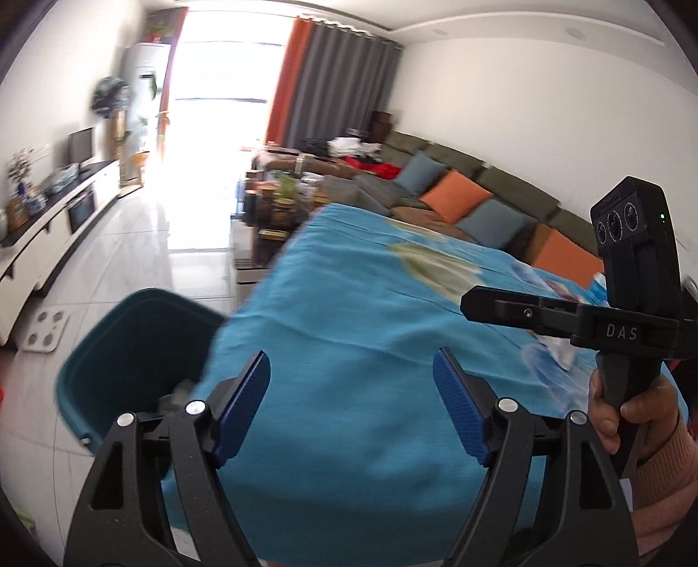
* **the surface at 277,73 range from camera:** 2.54 meters
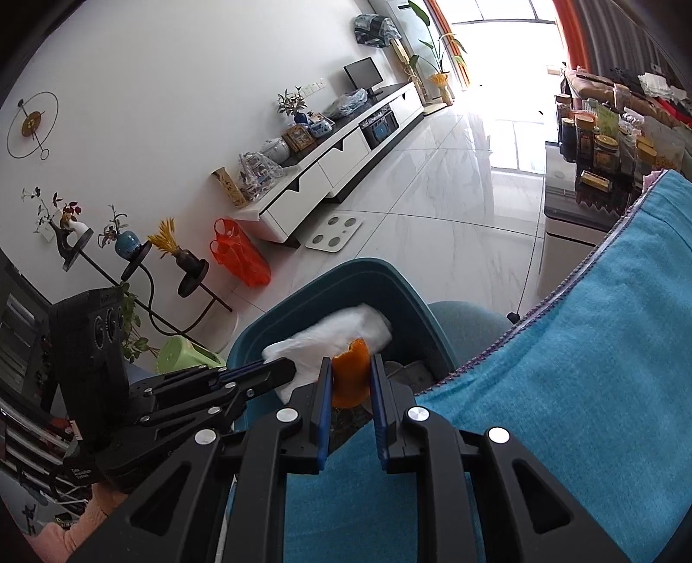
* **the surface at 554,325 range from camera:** 0.10 meters
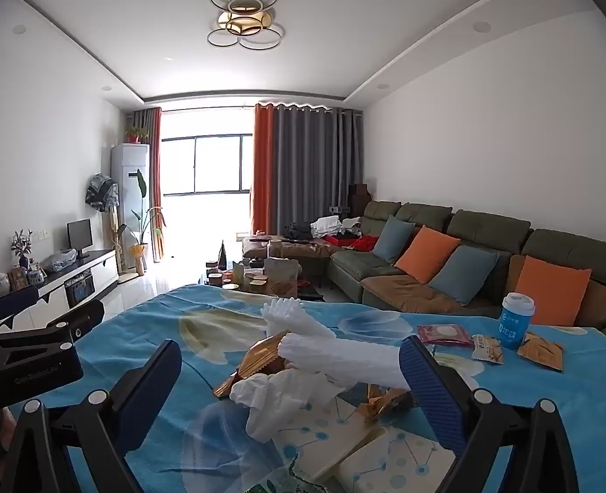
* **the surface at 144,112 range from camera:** 3.08 meters
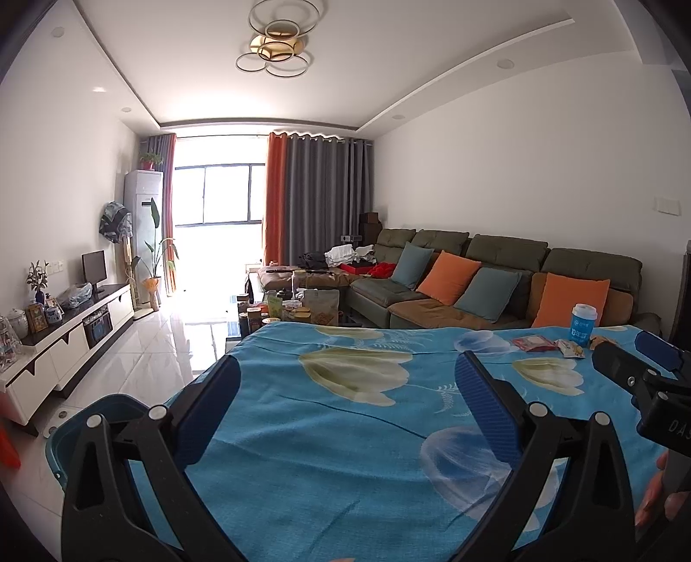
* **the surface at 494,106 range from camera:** 1.69 meters
